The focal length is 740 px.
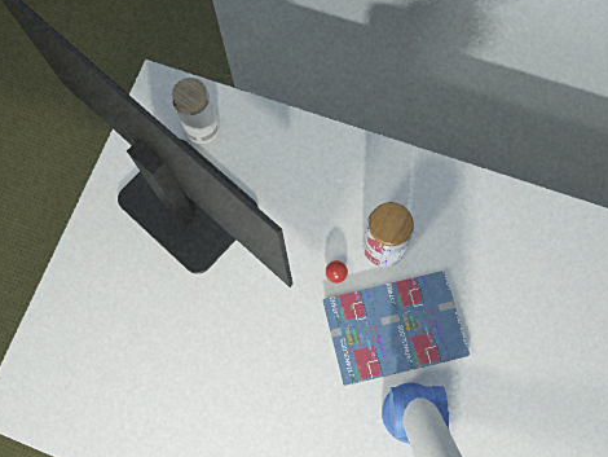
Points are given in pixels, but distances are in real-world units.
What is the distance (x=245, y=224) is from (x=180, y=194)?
0.852 ft

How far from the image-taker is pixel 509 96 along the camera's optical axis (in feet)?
5.348

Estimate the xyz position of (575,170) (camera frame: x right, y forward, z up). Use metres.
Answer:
(0.675, 1.857, 0.146)

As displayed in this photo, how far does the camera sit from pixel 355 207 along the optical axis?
4.310 ft

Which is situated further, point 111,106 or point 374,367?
point 374,367

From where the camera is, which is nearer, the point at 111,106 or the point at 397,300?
the point at 111,106

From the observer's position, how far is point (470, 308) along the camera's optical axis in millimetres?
1261

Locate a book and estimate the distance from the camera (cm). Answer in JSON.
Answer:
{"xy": [395, 328], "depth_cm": 123.7}

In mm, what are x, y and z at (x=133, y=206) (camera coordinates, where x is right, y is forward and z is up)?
(-305, 1314, 39)

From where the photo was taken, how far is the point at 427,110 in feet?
6.012

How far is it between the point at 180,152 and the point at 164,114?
1.710 feet

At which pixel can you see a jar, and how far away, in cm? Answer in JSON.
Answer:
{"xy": [195, 110], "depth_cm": 121.8}

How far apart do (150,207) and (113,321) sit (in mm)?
209

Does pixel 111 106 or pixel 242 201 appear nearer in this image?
pixel 242 201

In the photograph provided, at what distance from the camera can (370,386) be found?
1.231 metres

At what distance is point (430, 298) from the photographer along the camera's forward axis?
1.249 metres

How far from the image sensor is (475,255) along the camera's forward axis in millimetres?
1285

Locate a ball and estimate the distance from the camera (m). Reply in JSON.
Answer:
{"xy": [336, 271], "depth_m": 1.244}

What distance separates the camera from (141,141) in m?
1.056

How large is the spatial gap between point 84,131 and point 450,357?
4.384 feet
